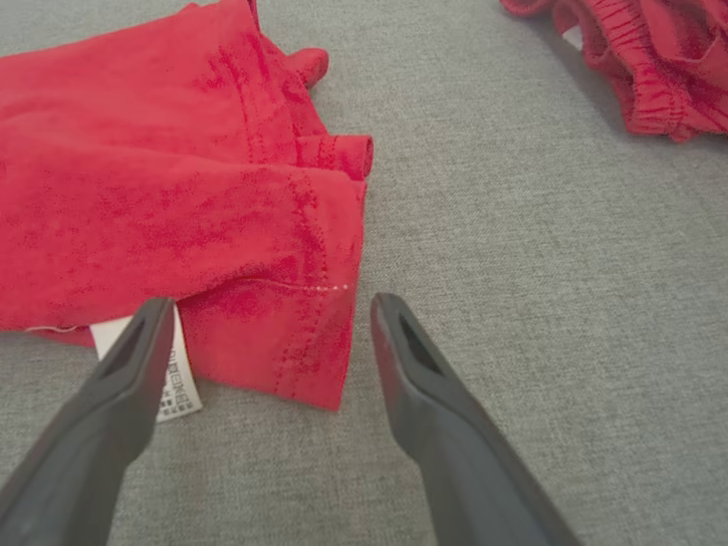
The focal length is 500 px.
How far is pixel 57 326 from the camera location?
0.131 metres

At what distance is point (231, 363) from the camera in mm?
140

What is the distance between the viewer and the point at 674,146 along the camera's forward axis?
21.9 cm

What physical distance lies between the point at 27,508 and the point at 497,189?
0.179m

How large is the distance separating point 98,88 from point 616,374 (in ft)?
0.707

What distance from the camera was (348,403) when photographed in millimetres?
143

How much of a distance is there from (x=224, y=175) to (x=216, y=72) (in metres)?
0.075

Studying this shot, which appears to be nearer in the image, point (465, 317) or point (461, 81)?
point (465, 317)

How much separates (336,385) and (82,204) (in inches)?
3.58

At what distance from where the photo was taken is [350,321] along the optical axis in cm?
14.2

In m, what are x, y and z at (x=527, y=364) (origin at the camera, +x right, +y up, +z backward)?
(0.049, -0.028, -0.155)

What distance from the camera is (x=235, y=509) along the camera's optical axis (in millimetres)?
124

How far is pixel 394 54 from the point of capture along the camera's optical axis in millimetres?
248

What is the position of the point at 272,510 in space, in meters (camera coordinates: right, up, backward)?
(-0.024, -0.063, -0.125)

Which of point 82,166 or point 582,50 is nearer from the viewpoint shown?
point 82,166

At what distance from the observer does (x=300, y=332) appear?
0.140 metres

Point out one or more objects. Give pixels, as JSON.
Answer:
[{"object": "white care label", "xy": [173, 379]}]

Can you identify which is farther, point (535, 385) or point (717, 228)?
point (717, 228)
